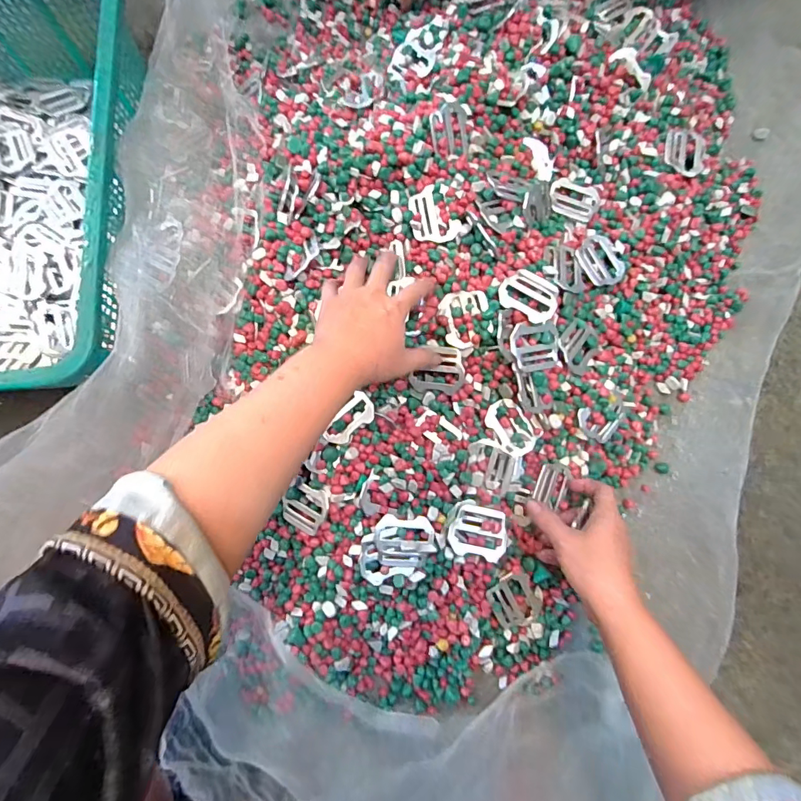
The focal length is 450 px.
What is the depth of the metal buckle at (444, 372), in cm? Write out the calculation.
Edges: (408, 377), (465, 377)
Physical size: about 5.8 cm
Size in pixels = 465 - 408 = 57 px
Depth = focal length * physical size / size in pixels = 450 * 5.8 / 57 = 45.8 cm
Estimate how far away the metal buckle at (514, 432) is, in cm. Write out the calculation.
Edges: (493, 403), (528, 453)
Physical size: about 6.2 cm
Size in pixels = sqrt((528 - 493)^2 + (453 - 403)^2) = 61 px
Depth = focal length * physical size / size in pixels = 450 * 6.2 / 61 = 45.7 cm
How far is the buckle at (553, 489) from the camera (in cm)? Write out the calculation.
Edges: (560, 463), (546, 506)
Physical size: about 4.6 cm
Size in pixels = sqrt((560 - 546)^2 + (506 - 463)^2) = 45 px
Depth = focal length * physical size / size in pixels = 450 * 4.6 / 45 = 46.0 cm
